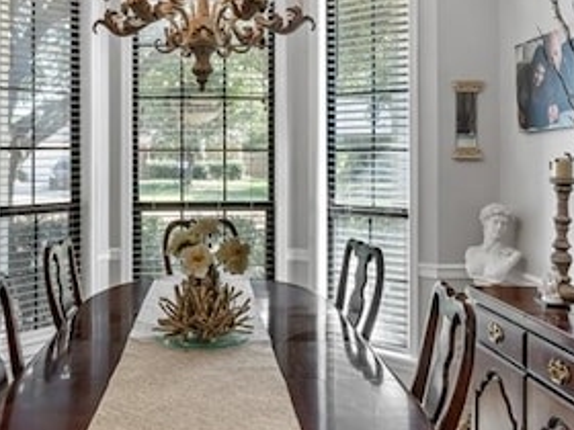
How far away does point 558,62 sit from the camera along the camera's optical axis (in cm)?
330

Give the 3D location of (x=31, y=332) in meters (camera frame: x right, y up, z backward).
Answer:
(-1.45, -0.67, -4.13)

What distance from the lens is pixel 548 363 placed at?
92.7 inches

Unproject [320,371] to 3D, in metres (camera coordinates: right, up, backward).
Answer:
(0.09, -0.43, -2.11)

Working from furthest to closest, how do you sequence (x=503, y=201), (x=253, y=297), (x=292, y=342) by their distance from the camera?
(x=503, y=201) > (x=253, y=297) > (x=292, y=342)

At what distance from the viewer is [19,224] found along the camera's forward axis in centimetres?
405

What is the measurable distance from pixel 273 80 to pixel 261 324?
2265 millimetres

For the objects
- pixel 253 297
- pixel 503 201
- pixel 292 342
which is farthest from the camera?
pixel 503 201

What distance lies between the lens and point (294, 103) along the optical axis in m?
4.50

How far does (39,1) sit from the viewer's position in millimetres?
4058

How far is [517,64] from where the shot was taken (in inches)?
147

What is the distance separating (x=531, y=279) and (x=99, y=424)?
2527 mm

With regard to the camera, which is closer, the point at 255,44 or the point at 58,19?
the point at 255,44

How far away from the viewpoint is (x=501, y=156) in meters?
3.97

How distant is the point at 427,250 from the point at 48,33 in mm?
2460

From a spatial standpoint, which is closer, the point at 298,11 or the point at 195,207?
the point at 298,11

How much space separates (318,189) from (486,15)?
1.35 meters

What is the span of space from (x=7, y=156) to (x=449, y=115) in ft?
7.92

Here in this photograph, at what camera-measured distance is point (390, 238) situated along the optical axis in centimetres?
427

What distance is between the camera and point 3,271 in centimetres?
395

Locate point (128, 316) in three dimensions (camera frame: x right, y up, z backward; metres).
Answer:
(-0.59, -0.37, -2.71)

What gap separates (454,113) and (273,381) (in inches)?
94.2
